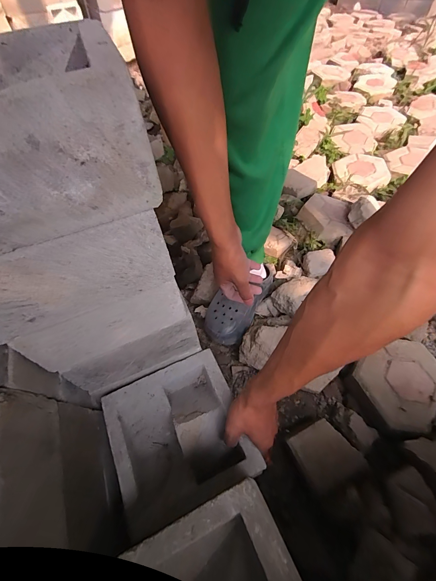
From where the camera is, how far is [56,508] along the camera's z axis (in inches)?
11.15

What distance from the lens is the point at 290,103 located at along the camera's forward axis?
484 millimetres

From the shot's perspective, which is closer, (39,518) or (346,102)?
(39,518)

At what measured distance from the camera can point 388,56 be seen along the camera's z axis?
158.3 cm

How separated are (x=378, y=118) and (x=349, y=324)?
1.43 metres

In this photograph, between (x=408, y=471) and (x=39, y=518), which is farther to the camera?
(x=408, y=471)

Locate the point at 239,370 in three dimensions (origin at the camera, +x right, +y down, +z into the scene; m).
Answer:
(0.052, 0.192, 0.663)

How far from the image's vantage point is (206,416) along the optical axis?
0.43 m

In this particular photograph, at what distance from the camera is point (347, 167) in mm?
1079

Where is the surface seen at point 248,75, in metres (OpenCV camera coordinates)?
(0.041, -0.290, 0.372)

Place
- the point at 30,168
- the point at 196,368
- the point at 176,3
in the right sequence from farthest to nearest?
the point at 196,368 → the point at 176,3 → the point at 30,168

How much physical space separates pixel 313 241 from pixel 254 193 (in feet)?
1.36

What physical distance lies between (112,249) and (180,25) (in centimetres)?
20.2

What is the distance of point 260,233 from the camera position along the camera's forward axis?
1.959 ft

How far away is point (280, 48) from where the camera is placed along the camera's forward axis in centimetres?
36.6

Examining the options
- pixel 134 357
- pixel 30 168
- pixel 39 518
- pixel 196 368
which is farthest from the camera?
pixel 196 368

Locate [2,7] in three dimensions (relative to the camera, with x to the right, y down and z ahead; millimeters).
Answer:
(-1055, -1385, 1350)

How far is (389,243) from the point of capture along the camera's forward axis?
18.3 cm

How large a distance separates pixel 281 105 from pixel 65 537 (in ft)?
2.15

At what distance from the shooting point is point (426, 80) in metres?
1.39

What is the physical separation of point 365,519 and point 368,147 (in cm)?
125.1

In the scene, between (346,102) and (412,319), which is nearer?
(412,319)

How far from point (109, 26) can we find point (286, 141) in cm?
222.1
